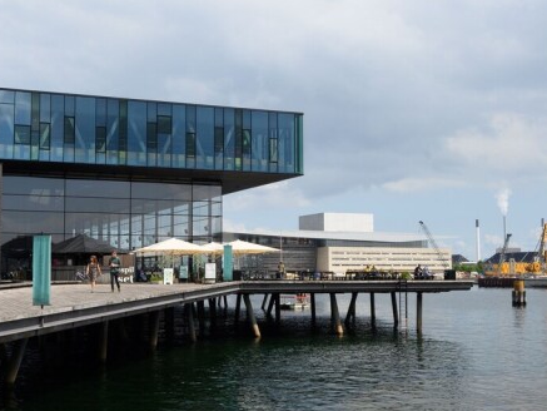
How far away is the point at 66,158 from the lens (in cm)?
5299

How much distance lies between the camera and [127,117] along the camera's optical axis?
5565 cm

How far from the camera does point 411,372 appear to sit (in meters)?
33.6

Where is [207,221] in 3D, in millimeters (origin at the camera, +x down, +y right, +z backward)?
(1183, -5024, -59676)

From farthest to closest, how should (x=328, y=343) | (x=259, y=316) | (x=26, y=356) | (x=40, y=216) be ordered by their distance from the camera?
1. (x=259, y=316)
2. (x=40, y=216)
3. (x=328, y=343)
4. (x=26, y=356)

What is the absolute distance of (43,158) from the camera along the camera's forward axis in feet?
172

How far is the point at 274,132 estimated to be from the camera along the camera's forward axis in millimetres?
60373

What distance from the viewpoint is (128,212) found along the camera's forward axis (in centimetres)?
5674

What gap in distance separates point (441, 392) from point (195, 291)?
46.1ft

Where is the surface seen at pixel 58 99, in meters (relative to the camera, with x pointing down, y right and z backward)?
(-7.27, -14.79, -53.65)

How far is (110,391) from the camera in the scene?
2702 cm

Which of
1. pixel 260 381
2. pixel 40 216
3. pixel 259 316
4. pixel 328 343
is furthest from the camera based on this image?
pixel 259 316

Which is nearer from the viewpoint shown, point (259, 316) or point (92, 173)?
point (92, 173)

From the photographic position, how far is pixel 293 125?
61197 mm

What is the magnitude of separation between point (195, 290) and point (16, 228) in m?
20.0

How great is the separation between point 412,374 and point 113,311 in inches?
510

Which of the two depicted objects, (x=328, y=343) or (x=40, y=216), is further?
(x=40, y=216)

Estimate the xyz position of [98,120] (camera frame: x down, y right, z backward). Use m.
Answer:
(-5.90, -12.24, -54.65)

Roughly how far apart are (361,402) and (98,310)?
9340 mm

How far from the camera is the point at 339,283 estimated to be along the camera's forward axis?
165 feet

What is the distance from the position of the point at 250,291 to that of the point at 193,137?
13.7m

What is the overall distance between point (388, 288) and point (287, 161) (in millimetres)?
14246

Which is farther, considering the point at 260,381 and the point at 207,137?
the point at 207,137
